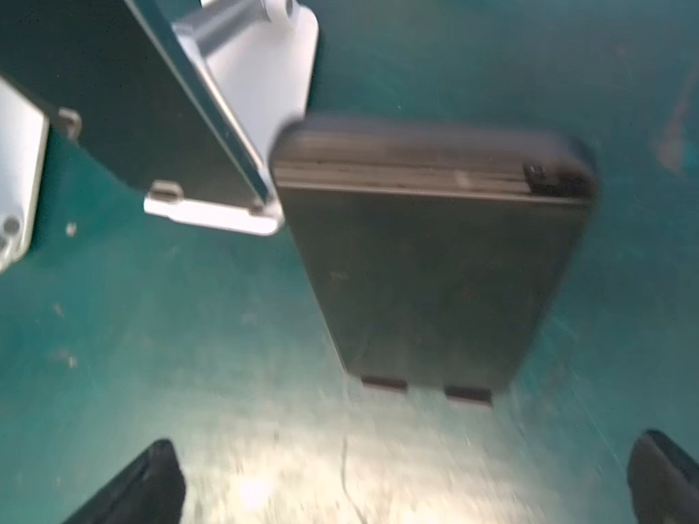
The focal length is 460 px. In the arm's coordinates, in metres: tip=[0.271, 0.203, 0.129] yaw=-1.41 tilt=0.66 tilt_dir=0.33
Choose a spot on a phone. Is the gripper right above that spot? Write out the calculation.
Phone: pixel (436, 216)
Spot straight below the gripper: (423, 391)
Gap right in the image ≈ 0.009 m
Gap up in the image ≈ 0.052 m
Image right, in the arm's axes = (cos(yaw), sin(yaw)) = (cos(-1.41), sin(-1.41)) = (0.160, -0.987)
Image up, in the arm's axes = (-sin(yaw), cos(yaw)) = (0.987, 0.160)
Move = gap right × image right + gap up × image up = 0.009 × (0.160, -0.987) + 0.052 × (0.987, 0.160) = (0.053, -0.001) m
New position = tip + move = (0.271, 0.203) + (0.053, -0.001) = (0.324, 0.202) m
Length of the move = √(0.053² + (-0.001)²) = 0.053 m
Lined up (within 0.02 m)? 0.053 ≥ 0.02, so no
